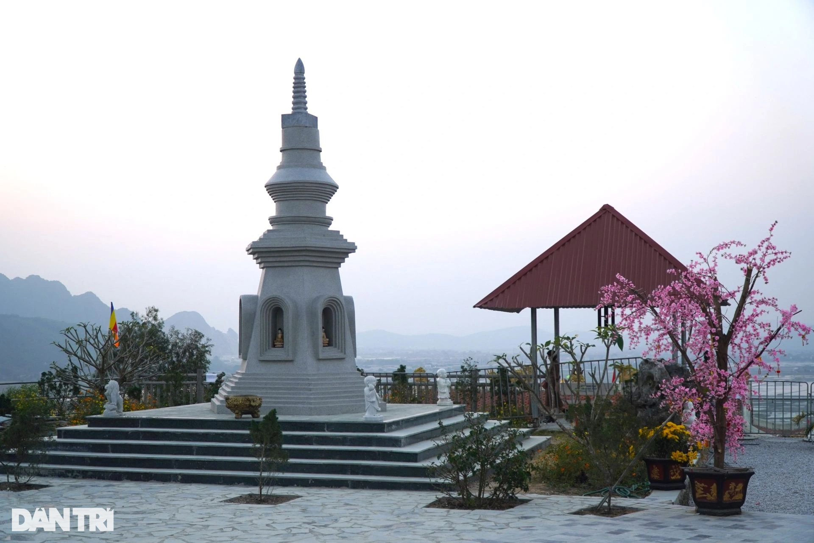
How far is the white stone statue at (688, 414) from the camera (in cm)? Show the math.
Edge pixels: (688, 400), (688, 428)
Physical size ≈ 35.4 cm
Size in the image = 428 − 400 = 28 px
Focal length ≈ 810 px
Depth = focal length × physical size / size in the image = 810 × 35.4 / 28 = 1024.1 cm
